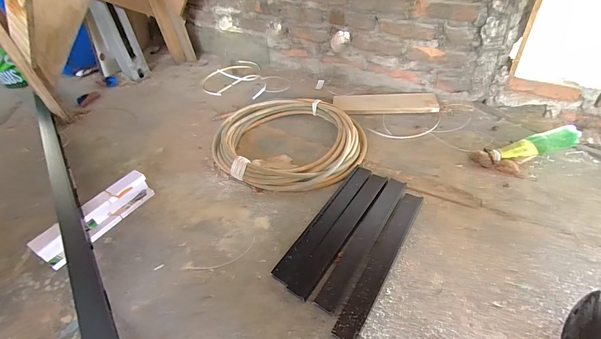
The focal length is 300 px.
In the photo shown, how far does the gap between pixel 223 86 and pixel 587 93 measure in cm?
120.5

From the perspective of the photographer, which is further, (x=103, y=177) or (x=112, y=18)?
(x=112, y=18)

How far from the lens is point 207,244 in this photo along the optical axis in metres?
0.71

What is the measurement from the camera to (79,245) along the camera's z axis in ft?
2.01

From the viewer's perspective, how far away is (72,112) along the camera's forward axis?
1.10 meters

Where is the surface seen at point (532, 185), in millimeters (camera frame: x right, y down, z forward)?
(577, 40, 752)

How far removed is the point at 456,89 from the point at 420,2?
0.31 metres

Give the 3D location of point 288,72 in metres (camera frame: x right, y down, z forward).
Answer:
(-0.055, -0.431, 1.350)

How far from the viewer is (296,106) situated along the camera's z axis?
1035 mm

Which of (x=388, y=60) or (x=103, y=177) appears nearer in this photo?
(x=103, y=177)

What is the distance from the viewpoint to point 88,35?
1.17 meters

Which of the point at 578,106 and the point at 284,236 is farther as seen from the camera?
the point at 578,106

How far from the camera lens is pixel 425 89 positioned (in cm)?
108.3

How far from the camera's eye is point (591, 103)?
873mm

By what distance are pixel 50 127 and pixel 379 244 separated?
1.10 m

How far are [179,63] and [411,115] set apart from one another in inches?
41.53

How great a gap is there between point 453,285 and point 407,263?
0.302 feet

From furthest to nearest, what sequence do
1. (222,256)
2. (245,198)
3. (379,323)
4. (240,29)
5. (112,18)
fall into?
(240,29), (112,18), (245,198), (222,256), (379,323)

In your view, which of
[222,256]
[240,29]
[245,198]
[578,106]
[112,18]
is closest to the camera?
[222,256]

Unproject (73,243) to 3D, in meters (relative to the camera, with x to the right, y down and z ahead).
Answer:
(-0.468, 0.152, 0.622)

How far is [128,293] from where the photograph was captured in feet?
2.04

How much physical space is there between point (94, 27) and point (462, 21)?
133.2 cm

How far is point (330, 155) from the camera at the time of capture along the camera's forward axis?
2.757 feet
